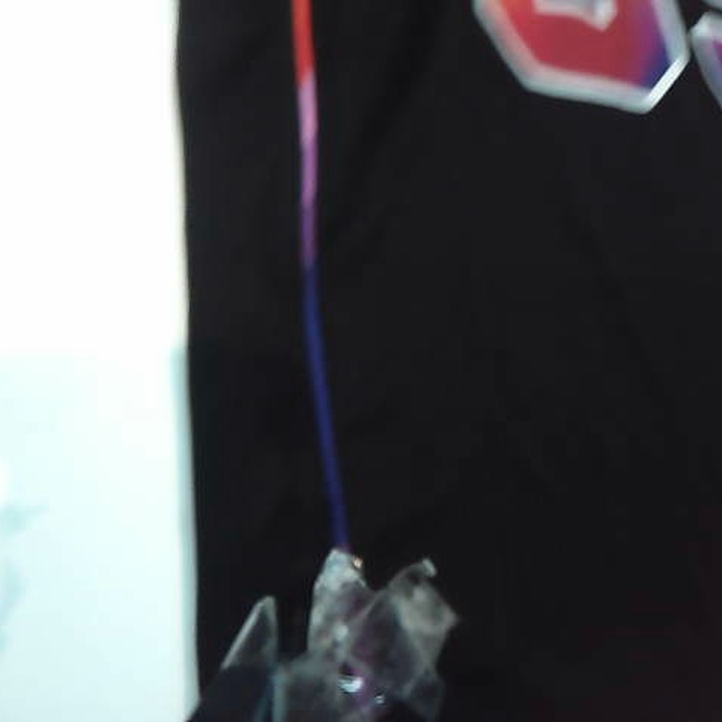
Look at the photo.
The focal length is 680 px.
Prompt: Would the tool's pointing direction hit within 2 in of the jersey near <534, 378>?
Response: No.

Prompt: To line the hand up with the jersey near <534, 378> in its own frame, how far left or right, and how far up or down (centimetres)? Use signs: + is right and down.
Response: (6.8, 3.2)

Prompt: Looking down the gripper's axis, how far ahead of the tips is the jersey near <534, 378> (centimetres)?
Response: 12.7

